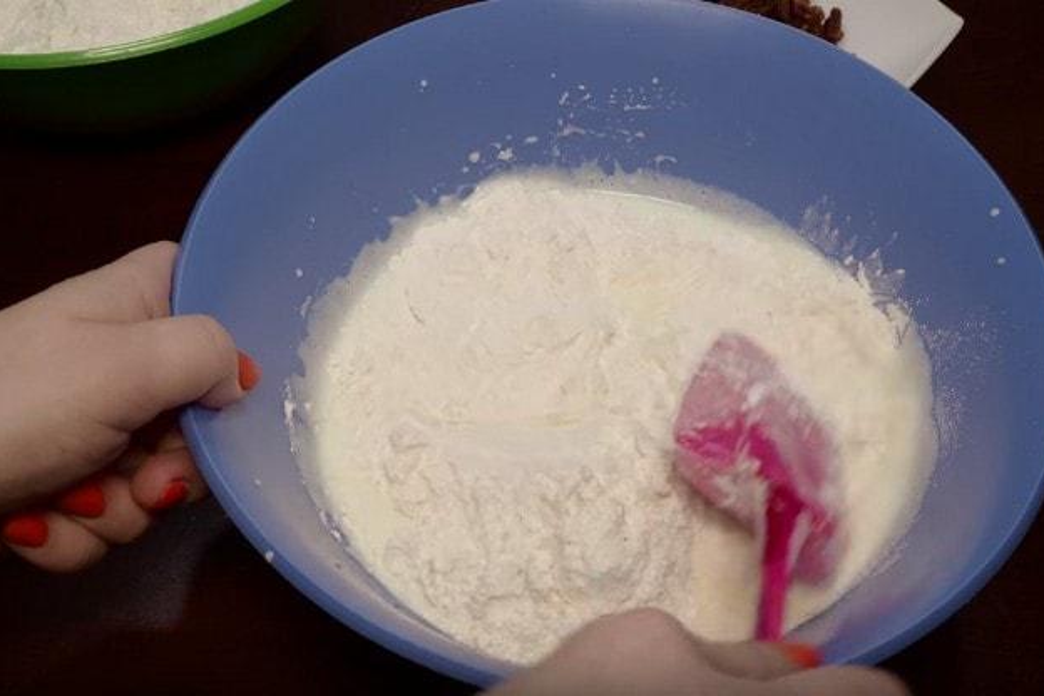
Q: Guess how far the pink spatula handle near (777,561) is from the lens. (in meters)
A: 0.523
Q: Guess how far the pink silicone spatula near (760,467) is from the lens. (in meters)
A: 0.540
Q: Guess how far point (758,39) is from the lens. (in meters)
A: 0.596
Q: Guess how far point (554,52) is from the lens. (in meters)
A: 0.612
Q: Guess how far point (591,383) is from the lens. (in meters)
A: 0.579
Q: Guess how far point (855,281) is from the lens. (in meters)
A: 0.608
